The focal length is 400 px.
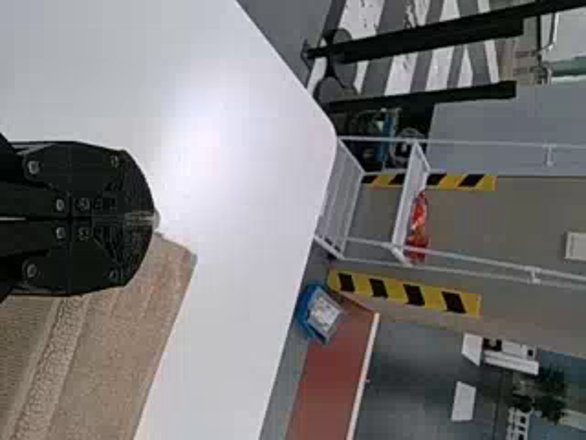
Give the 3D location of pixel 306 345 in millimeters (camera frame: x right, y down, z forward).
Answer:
(73, 682, 2156)

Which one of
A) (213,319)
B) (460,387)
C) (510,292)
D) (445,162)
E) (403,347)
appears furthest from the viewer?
(460,387)

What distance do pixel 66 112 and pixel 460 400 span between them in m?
6.908

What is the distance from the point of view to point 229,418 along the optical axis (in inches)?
17.18

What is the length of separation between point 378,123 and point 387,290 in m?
1.133

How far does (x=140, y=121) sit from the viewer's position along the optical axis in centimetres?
32.2

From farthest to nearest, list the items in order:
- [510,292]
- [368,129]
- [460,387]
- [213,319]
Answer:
[460,387]
[368,129]
[510,292]
[213,319]

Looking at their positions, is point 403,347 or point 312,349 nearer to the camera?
point 312,349

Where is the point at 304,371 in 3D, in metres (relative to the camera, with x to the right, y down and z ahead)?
(0.064, 0.828, 2.171)

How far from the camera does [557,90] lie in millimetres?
2030

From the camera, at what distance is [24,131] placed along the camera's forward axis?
0.841 ft

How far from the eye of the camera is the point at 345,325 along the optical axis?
100.26 inches

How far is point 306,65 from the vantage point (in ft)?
6.384

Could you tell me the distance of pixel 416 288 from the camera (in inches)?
77.53

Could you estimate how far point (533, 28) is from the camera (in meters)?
7.139

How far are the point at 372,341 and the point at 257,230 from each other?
2.741 m

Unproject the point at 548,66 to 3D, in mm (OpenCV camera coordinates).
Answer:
(4982, -2986, 7744)

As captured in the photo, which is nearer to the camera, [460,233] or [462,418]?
[460,233]

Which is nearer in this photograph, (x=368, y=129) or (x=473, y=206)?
(x=473, y=206)

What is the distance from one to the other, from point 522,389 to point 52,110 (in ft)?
49.116

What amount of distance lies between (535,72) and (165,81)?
30.597ft

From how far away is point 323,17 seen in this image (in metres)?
2.018

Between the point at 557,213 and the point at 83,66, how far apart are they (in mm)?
2010
